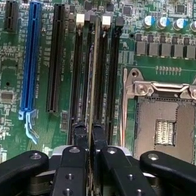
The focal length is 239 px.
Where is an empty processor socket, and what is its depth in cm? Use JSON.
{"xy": [166, 123], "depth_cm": 19.7}
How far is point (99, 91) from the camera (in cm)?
19.8
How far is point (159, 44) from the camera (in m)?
0.200
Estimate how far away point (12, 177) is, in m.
0.089
